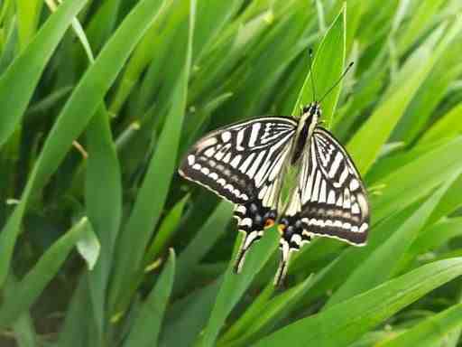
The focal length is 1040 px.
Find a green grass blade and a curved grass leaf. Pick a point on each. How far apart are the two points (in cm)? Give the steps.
Green grass blade: at (103, 201), depth ≈ 43.4 cm
Curved grass leaf: at (326, 70), depth ≈ 39.8 cm
Offset in the image plane ≈ 10.3 cm
Depth offset = 43.4 - 39.8 = 3.6 cm
Distance = √(offset in the image plane² + depth offset²) = √(10.3² + 3.6²) = 10.9 cm
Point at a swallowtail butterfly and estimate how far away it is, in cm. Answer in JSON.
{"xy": [262, 178], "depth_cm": 41.1}
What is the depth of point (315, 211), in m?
0.41
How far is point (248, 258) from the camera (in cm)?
39.4
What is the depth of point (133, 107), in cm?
48.2
